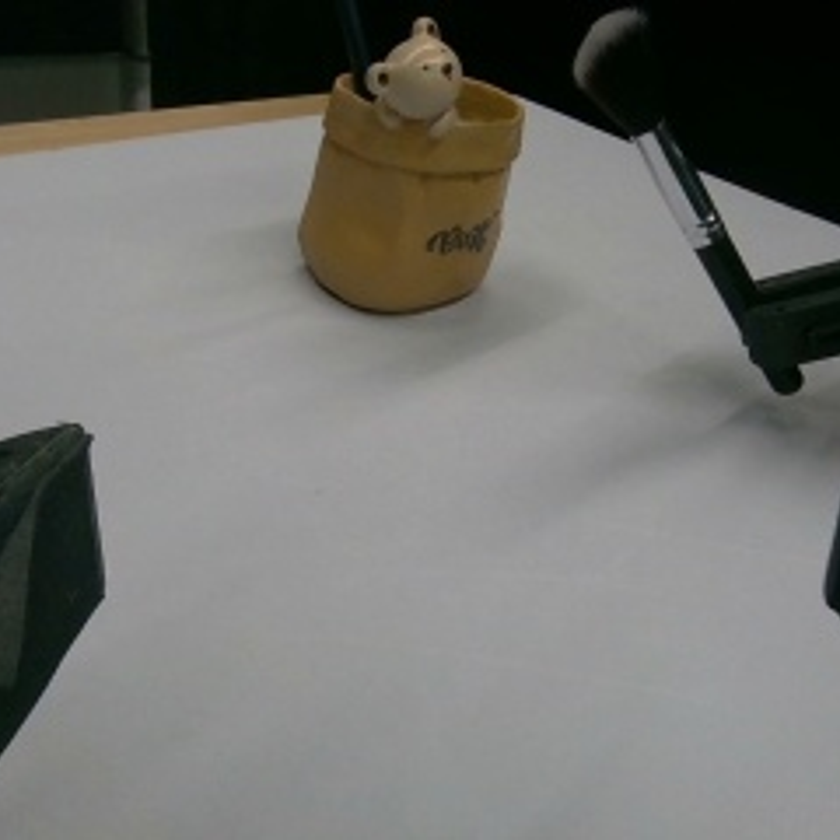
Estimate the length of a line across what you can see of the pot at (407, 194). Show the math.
Actual span ≈ 7.4 cm
Edges: (320, 147), (504, 189)
Span in the image = √((504 - 320)² + (189 - 147)²) = 189 px
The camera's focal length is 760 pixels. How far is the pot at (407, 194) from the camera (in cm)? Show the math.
Depth = focal length × actual span / span in the image = 760 × 7.4 / 189 = 29.8 cm
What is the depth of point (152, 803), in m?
0.15
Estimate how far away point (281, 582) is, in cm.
19.5
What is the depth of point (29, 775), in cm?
14.7
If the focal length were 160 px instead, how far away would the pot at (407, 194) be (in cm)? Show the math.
Depth = focal length × actual span / span in the image = 160 × 7.4 / 189 = 6.3 cm
